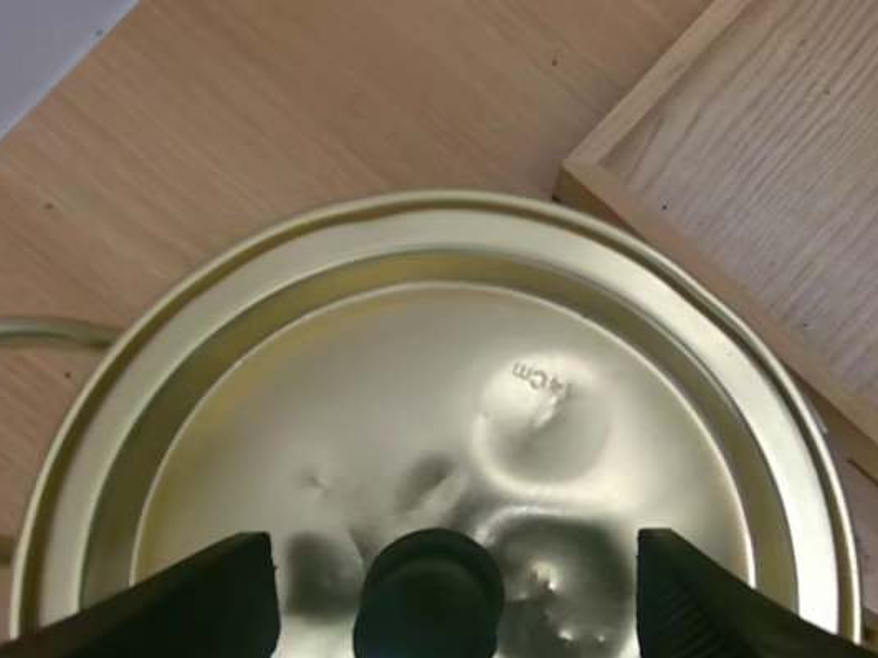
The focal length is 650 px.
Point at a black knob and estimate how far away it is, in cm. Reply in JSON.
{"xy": [427, 617], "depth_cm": 10.1}
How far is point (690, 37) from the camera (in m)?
0.19
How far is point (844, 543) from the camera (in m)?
0.13
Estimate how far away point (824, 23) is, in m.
0.21
